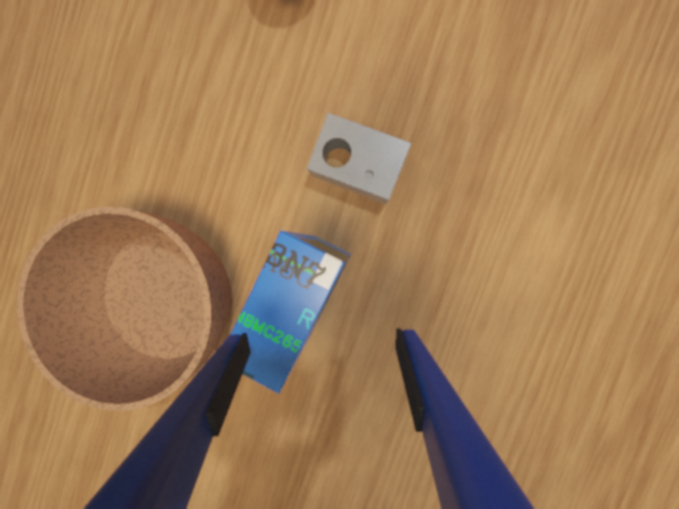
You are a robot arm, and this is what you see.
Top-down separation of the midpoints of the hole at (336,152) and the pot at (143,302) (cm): 20.3
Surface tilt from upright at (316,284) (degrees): 90
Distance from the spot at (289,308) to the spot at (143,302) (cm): 19.8
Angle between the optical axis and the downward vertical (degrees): 5
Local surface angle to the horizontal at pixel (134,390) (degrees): 85
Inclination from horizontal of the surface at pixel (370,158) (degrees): 0
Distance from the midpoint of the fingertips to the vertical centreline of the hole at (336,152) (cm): 11.2
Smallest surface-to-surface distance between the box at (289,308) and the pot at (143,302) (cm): 3.0
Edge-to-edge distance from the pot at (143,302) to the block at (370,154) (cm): 10.3
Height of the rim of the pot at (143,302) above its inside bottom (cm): 5.8
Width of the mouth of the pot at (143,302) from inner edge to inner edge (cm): 14.0
